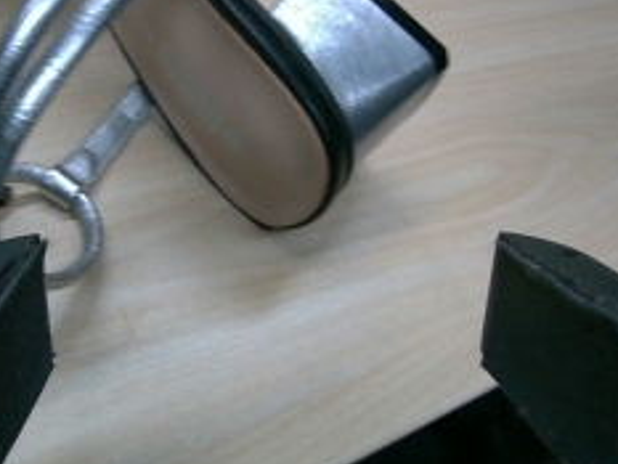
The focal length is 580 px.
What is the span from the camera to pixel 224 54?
5.53 inches

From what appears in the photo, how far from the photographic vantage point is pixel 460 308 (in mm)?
179

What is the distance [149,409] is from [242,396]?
23 mm

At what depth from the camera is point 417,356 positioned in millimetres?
165

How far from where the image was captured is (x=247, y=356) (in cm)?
14.7

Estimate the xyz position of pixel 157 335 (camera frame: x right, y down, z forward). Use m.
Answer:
(-0.038, 0.026, 0.142)

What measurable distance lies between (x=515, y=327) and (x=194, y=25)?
0.102 metres

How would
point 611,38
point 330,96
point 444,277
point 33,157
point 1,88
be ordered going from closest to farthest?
point 1,88 → point 330,96 → point 33,157 → point 444,277 → point 611,38

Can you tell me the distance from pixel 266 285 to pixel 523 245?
0.082m

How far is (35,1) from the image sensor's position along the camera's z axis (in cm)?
8.8

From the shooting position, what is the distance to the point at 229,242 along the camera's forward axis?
0.542ft

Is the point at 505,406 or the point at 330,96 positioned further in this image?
the point at 505,406

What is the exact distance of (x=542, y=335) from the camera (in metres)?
0.086

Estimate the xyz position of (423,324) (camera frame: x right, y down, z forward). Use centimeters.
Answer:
(3.2, 2.6, 17.2)

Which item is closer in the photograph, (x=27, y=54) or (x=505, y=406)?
(x=27, y=54)

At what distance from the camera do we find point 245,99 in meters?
0.143

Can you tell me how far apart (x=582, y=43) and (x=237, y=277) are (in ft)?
0.750

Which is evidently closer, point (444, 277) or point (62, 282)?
point (62, 282)

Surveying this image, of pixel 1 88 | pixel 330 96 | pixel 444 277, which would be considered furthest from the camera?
pixel 444 277

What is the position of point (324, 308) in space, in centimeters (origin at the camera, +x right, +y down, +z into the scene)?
(0.4, 2.1, 16.3)

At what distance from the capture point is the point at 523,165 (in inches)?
8.99

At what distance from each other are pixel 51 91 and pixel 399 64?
0.093 m

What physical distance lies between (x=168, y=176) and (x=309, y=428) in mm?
83
